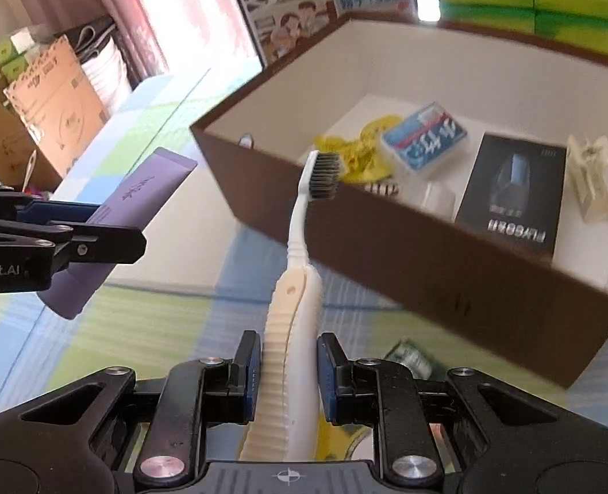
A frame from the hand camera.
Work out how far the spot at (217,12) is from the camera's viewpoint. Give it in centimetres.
144.5
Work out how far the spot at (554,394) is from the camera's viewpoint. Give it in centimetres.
24.7
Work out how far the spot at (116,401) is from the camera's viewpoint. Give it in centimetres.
7.5
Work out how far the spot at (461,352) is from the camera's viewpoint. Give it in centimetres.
29.1
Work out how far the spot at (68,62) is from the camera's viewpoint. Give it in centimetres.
120.7
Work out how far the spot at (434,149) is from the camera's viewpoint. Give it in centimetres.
38.1
